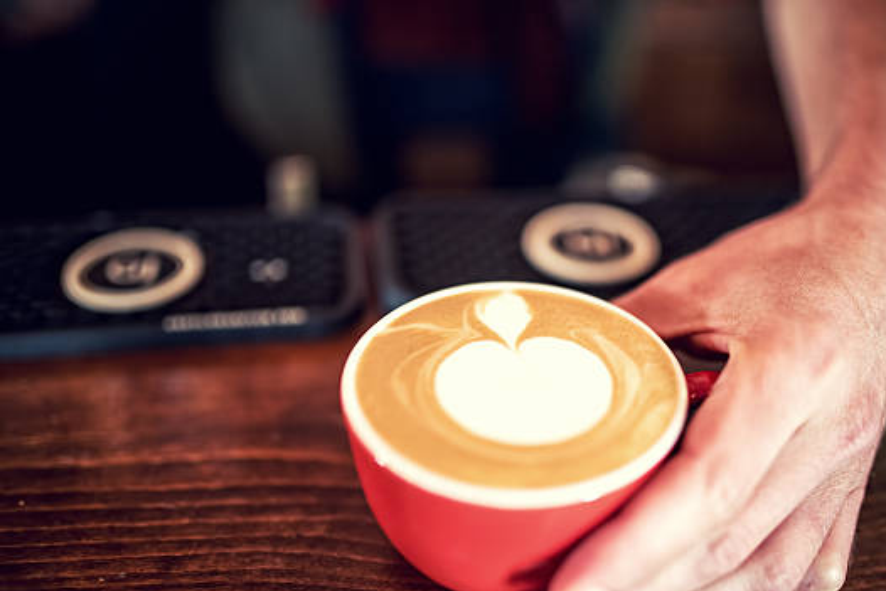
The 3D distance between pixel (154, 559) and the red coffee cup seen at (479, 512) comes to 124 mm.
Of pixel (66, 335) and the red coffee cup, the lower depth value goes to the red coffee cup.
Pixel (608, 573) and pixel (154, 559) differ in depth, and the closer of them is pixel (608, 573).
Going straight from pixel (66, 335) to pixel (93, 526) covers 98 mm.
Measured from the camera, pixel (93, 526) is 354 mm away.
